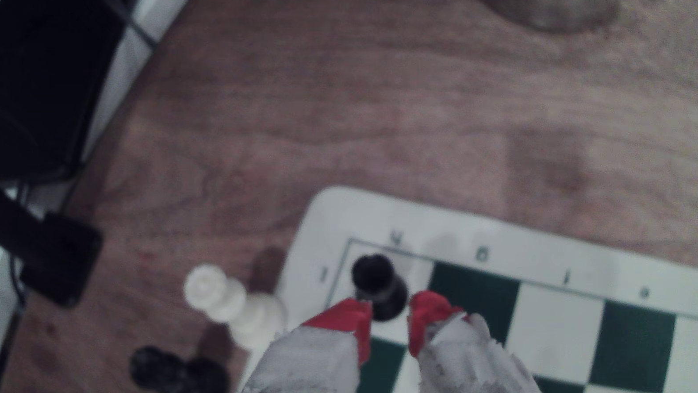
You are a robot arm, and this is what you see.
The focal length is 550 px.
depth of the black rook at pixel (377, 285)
0.189 m
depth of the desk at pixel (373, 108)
0.264 m
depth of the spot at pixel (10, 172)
0.284 m
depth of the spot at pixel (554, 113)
0.246 m
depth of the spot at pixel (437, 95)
0.262 m
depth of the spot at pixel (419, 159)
0.247 m
